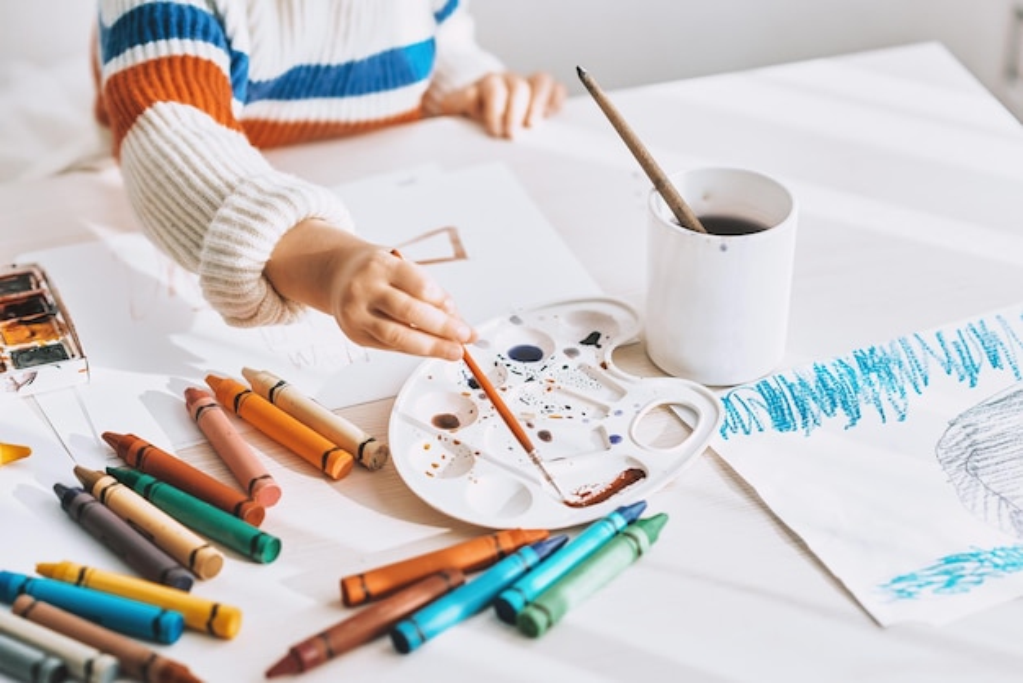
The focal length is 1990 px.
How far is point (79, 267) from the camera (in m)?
1.14
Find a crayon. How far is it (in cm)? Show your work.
Location: (437, 562)
Endpoints: (342, 592), (546, 530)
Apparent size = sqrt((546 - 342)^2 + (592 - 530)^2) = 213 px
Physical size ≈ 9.6 cm
Depth = focal length * physical size / apparent size = 1990 * 9.6 / 213 = 89.7 cm
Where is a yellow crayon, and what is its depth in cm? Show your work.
Location: (151, 595)
Endpoints: (36, 564), (241, 624)
Apparent size = sqrt((241 - 36)^2 + (624 - 564)^2) = 214 px
Physical size ≈ 9.4 cm
Depth = focal length * physical size / apparent size = 1990 * 9.4 / 214 = 87.4 cm
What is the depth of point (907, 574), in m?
0.89
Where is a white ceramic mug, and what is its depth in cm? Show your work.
Location: (721, 278)
Endpoints: (706, 384), (734, 169)
Apparent size = sqrt((734 - 706)^2 + (384 - 169)^2) = 217 px
Physical size ≈ 10.9 cm
Depth = focal length * physical size / apparent size = 1990 * 10.9 / 217 = 100.0 cm
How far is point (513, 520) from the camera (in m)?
0.92
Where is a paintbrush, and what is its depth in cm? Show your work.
Location: (505, 412)
Endpoints: (394, 249), (564, 500)
Apparent size = sqrt((564 - 394)^2 + (500 - 249)^2) = 303 px
Physical size ≈ 14.9 cm
Depth = focal length * physical size / apparent size = 1990 * 14.9 / 303 = 97.9 cm
